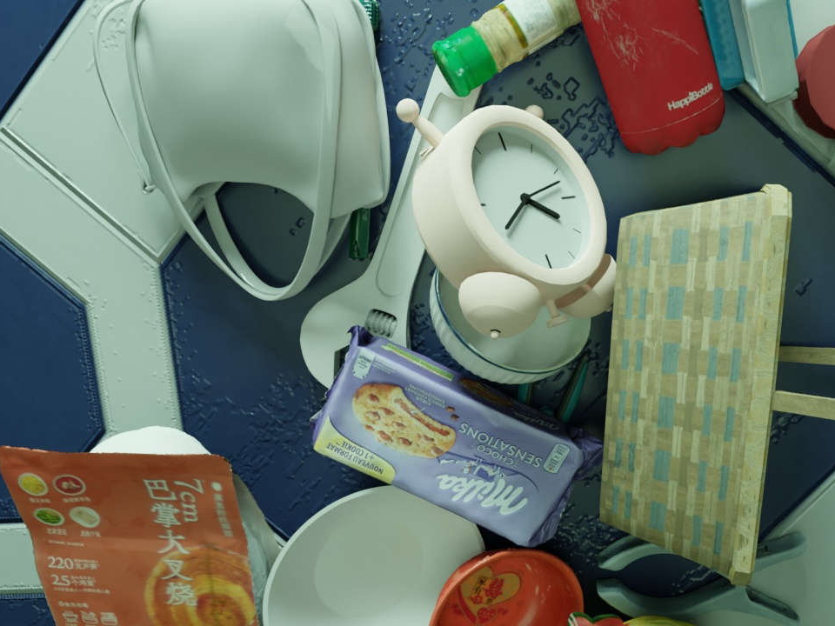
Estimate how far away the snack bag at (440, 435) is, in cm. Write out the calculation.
Edges: (328, 388), (568, 500)
Real size across the line of sight: about 19.5 cm
Size in pixels = sqrt((568 - 328)^2 + (500 - 388)^2) = 265 px
Focal length: about 800 px
Depth = focal length * real size / size in pixels = 800 * 19.5 / 265 = 58.9 cm
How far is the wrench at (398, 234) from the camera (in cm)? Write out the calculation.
Edges: (480, 88), (323, 387)
Real size across the line of sight: about 25.6 cm
Size in pixels = sqrt((480 - 323)^2 + (387 - 88)^2) = 338 px
Depth = focal length * real size / size in pixels = 800 * 25.6 / 338 = 60.6 cm
